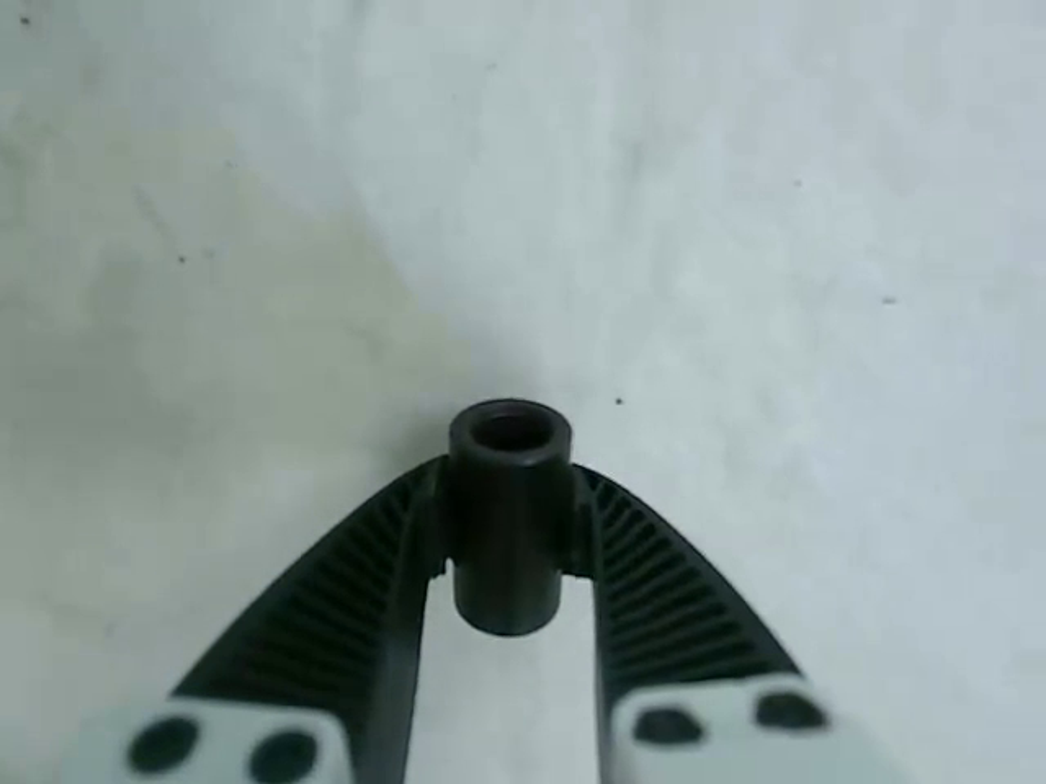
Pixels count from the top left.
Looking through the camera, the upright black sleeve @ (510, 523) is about 5 inches away.
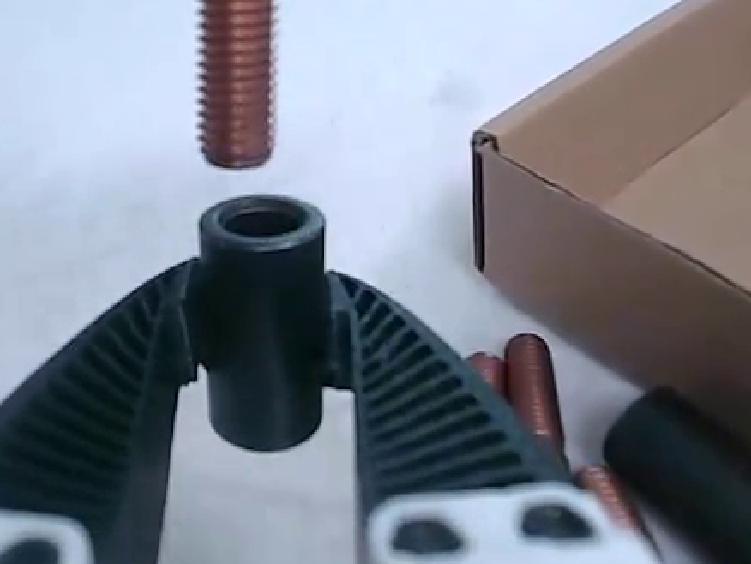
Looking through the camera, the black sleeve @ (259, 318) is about 5 inches away.
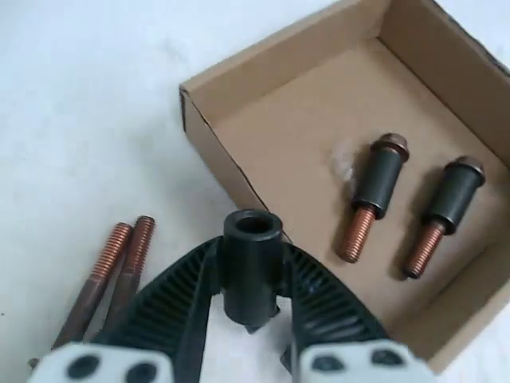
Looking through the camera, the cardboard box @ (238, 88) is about 8 inches away.
